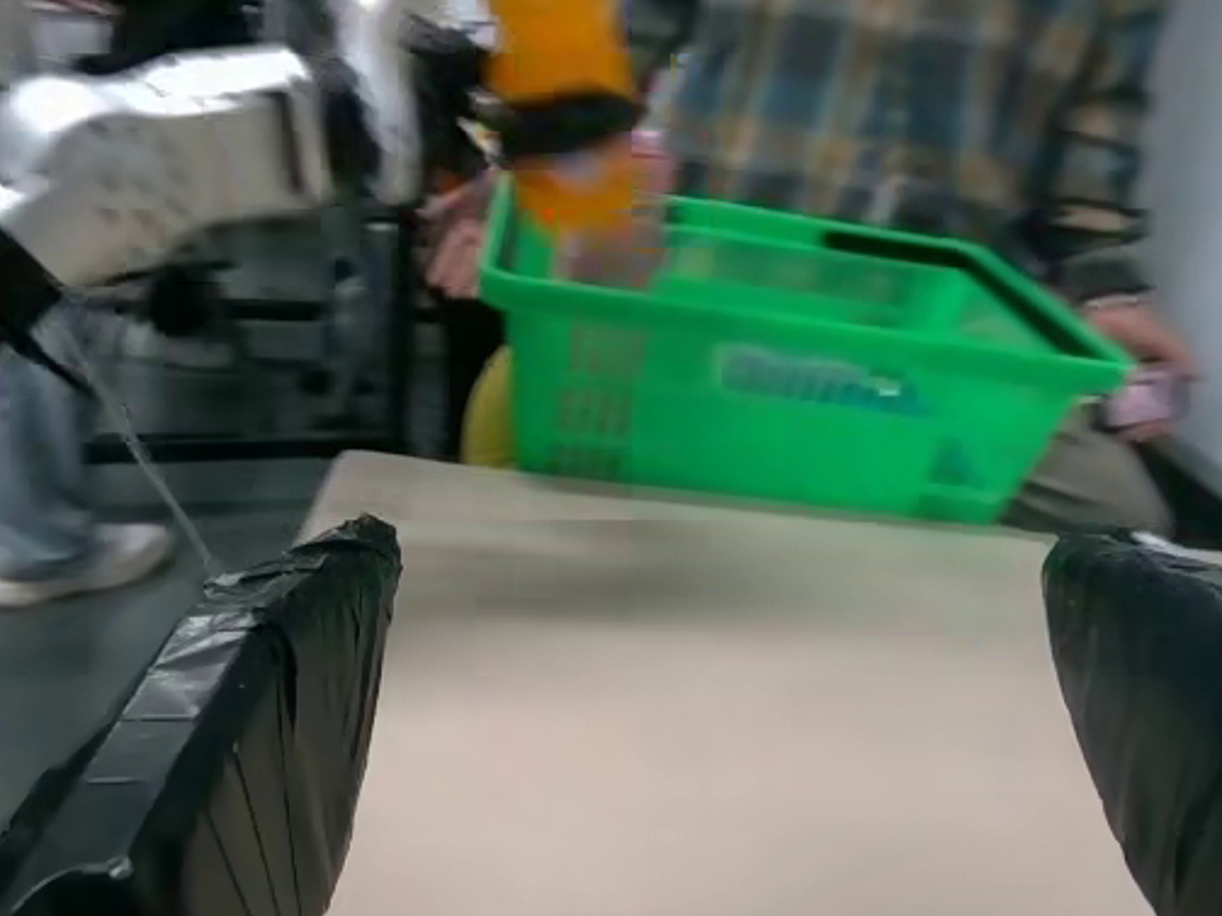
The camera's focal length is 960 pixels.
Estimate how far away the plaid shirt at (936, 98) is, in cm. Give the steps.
Real size ≈ 45.9 cm
Edge pixels: (679, 98), (1145, 98)
Apparent size = 1145 − 679 = 466 px
Distance = focal length × real size / apparent size = 960 × 45.9 / 466 = 94.6 cm
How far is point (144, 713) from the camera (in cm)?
6.3
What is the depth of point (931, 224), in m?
0.915
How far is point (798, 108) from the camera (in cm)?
87.7
